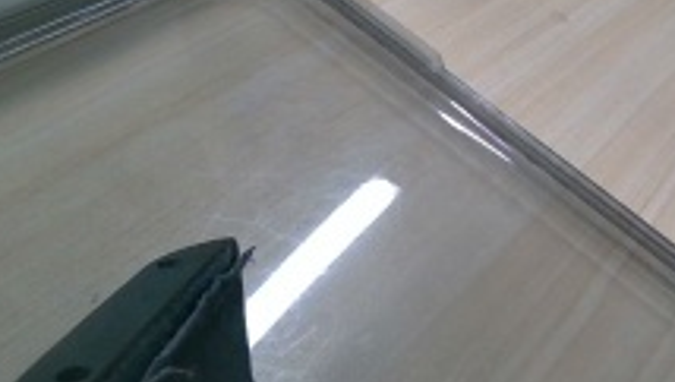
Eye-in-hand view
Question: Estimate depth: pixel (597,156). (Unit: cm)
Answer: 19.6

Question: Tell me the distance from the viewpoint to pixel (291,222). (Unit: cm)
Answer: 16.5

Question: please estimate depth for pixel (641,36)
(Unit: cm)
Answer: 23.6

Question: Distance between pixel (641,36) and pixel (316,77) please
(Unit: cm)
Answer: 12.4

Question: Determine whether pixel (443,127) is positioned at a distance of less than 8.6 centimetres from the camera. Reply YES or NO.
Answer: NO

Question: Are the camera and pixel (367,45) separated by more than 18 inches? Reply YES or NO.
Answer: NO

